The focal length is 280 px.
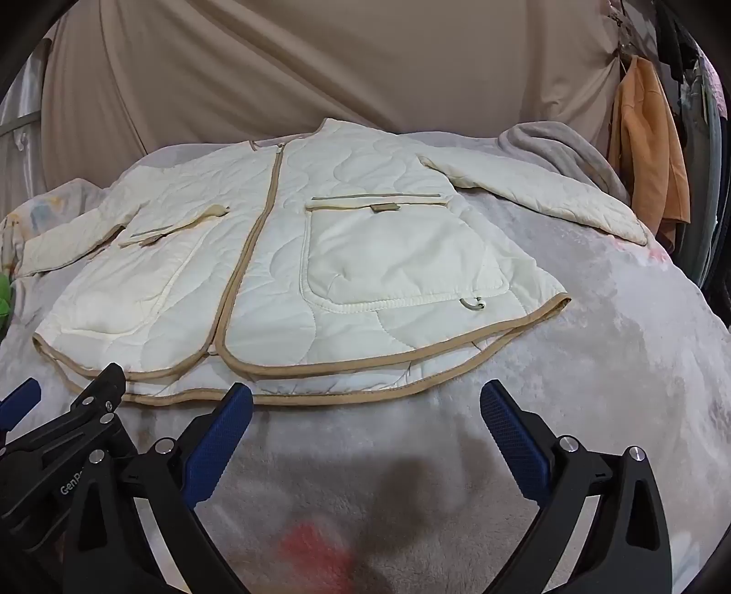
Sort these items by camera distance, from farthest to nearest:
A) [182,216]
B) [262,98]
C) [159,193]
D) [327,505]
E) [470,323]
[262,98] → [159,193] → [182,216] → [470,323] → [327,505]

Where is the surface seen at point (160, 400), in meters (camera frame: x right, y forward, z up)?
(-0.127, 0.128, -0.058)

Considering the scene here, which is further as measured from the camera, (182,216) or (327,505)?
(182,216)

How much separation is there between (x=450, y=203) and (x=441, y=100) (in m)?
0.432

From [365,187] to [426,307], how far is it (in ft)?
0.618

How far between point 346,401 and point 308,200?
22.4cm

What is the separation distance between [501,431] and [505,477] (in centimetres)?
5.2

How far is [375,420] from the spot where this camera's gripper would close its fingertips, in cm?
2.8

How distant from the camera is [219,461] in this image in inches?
2.86

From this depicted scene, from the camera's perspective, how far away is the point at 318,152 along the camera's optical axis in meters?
0.384

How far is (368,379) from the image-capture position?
0.471ft

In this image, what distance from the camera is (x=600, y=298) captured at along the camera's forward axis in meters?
0.220

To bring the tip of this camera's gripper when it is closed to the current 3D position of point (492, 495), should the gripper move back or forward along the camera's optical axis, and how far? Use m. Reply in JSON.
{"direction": "back", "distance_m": 0.024}

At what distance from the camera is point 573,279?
0.782ft

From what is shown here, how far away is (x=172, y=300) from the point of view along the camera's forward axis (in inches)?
7.03

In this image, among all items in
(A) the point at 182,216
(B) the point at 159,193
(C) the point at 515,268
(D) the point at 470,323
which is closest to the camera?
(D) the point at 470,323

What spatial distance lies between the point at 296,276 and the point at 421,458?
143 mm

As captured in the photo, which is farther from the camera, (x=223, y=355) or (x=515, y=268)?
(x=515, y=268)

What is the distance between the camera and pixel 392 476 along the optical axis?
11.8cm

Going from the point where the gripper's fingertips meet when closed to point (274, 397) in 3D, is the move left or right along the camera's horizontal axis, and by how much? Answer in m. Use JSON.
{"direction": "left", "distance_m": 0.050}

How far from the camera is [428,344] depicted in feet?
0.501

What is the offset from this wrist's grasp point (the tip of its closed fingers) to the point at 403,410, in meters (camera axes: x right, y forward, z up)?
(0.018, 0.017, -0.021)

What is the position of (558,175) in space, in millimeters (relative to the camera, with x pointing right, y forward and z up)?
(347, 388, 239)

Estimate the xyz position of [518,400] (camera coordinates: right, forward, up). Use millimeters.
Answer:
(90, 145, -57)

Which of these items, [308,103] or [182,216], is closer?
[182,216]

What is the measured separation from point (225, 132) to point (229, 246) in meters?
0.486

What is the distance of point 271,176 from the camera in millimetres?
345
